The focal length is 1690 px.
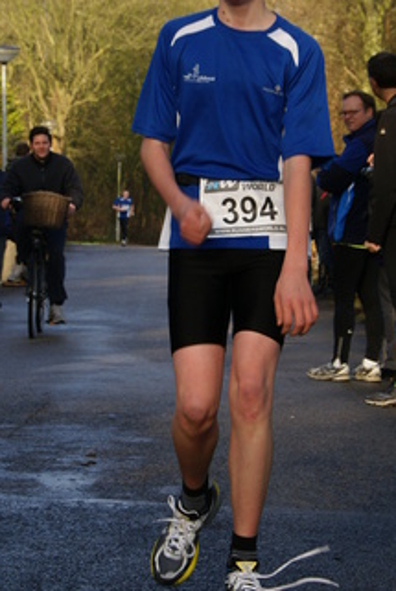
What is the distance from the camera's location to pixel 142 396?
1044 cm

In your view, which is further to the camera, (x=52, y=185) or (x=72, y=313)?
(x=72, y=313)

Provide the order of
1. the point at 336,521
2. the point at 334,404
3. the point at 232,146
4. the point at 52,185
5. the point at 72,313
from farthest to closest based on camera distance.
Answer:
the point at 72,313
the point at 52,185
the point at 334,404
the point at 336,521
the point at 232,146

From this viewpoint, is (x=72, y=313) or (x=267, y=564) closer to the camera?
(x=267, y=564)

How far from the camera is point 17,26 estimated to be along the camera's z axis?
55229 millimetres

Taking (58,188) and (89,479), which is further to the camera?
(58,188)

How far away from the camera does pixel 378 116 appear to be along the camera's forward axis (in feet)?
34.2

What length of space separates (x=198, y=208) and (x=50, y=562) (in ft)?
4.56

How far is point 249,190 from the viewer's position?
15.8ft

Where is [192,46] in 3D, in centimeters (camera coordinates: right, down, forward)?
(-2, -73, 491)

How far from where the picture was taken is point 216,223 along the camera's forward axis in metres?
4.82

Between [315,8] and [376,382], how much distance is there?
2072cm

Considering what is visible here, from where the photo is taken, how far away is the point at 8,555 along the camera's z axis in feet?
18.2

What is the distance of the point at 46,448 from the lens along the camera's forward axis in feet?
26.6

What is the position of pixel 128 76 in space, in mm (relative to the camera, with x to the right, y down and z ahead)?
(-2397, -7499, 57413)

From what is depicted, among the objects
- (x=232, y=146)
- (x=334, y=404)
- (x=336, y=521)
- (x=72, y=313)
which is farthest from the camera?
(x=72, y=313)

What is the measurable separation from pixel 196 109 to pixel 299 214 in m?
0.44

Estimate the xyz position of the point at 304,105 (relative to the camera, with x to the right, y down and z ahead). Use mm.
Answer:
(311, -551, 4880)

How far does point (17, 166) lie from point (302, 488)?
909cm

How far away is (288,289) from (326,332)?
11.8m

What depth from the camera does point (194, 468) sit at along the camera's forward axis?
5.16 meters

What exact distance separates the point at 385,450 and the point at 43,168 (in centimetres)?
802

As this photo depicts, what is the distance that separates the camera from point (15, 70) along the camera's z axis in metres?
56.6
